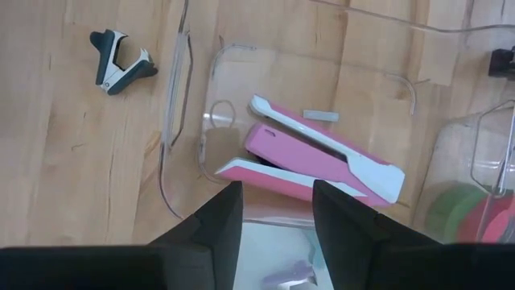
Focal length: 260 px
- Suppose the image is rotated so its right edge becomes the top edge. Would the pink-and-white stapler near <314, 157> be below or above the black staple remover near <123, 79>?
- Above.
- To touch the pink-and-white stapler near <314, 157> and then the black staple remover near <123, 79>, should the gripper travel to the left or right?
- Left.
